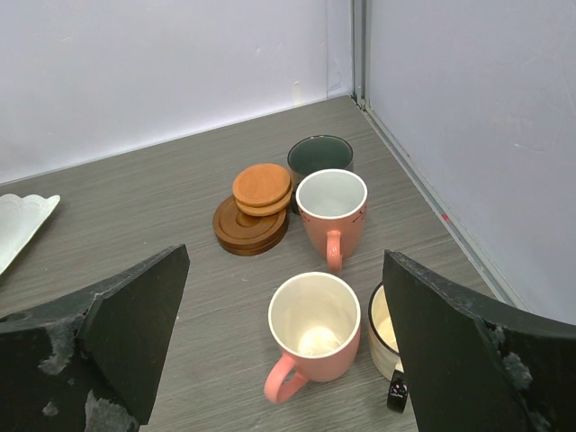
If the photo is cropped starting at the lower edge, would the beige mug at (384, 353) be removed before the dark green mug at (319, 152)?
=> Yes
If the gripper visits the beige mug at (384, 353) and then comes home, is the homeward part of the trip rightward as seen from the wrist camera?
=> No
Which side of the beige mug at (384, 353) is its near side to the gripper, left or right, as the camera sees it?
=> Left
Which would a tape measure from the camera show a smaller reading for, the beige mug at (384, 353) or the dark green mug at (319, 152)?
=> The beige mug
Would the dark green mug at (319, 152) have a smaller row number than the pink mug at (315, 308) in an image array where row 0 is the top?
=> Yes
